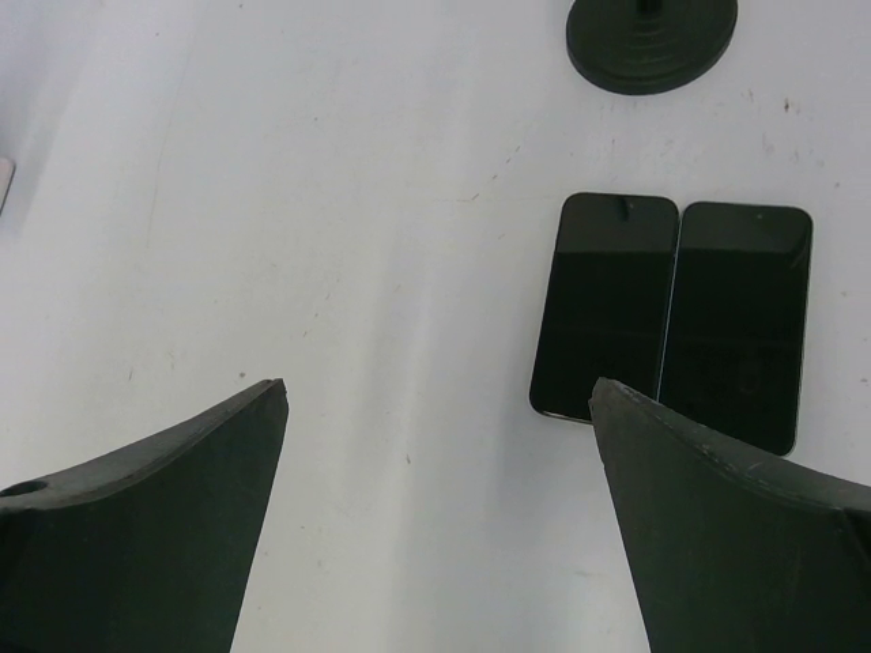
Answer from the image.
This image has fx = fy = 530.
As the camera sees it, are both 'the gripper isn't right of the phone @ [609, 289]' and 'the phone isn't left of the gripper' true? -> yes
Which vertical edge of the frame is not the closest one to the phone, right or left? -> left
